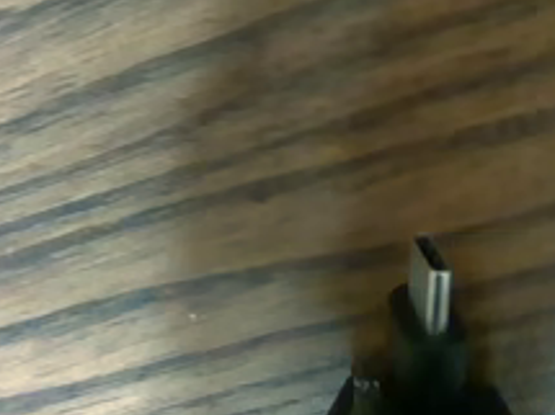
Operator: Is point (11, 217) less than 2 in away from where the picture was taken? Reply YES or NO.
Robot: NO
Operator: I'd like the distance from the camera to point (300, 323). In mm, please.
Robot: Its depth is about 103 mm.
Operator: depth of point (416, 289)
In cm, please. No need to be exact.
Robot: 10 cm, roughly.
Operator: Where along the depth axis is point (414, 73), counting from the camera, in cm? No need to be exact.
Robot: Roughly 9 cm.
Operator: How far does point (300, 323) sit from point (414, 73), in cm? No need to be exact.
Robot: Estimated: 3 cm.
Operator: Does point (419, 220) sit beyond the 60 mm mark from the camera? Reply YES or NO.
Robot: YES
